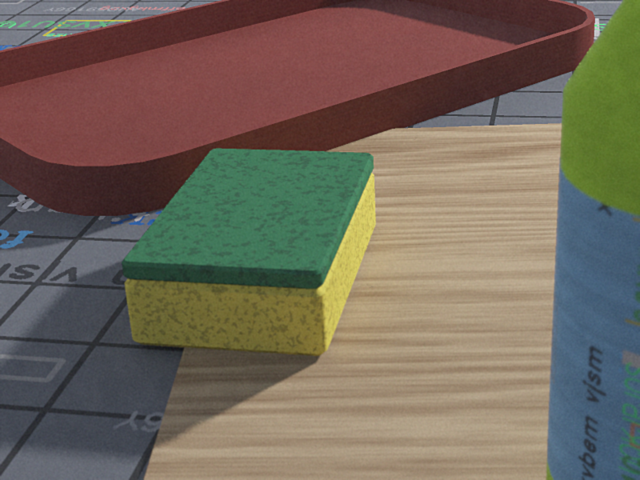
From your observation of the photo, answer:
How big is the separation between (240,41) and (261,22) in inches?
1.56

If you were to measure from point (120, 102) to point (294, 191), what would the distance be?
0.21 m

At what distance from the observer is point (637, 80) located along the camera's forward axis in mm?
195

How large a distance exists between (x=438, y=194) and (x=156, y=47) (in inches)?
10.19

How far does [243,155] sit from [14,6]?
41.8 cm

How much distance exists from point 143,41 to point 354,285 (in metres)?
0.31

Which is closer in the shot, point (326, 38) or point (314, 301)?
point (314, 301)

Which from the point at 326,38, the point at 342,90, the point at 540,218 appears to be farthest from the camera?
the point at 326,38

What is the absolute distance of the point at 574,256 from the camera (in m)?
0.22

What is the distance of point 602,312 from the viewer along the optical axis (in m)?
0.21

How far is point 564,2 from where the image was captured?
60.2 centimetres

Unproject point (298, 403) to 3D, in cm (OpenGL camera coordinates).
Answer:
(-0.6, -4.5, -30.4)

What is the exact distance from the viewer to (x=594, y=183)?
0.672 ft

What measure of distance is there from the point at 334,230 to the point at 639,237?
145 millimetres

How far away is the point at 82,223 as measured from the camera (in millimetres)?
423

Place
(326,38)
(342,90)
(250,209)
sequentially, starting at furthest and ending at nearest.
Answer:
(326,38) → (342,90) → (250,209)

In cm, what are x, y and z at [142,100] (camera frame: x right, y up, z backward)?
(-8.7, 6.8, -54.5)

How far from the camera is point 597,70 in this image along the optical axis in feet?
0.67

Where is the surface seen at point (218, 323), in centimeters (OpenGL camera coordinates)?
(-2.9, -2.4, -32.5)

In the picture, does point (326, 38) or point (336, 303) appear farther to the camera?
point (326, 38)

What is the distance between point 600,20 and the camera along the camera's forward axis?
64.4 centimetres

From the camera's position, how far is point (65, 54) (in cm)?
59.4

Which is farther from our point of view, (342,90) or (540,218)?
(342,90)
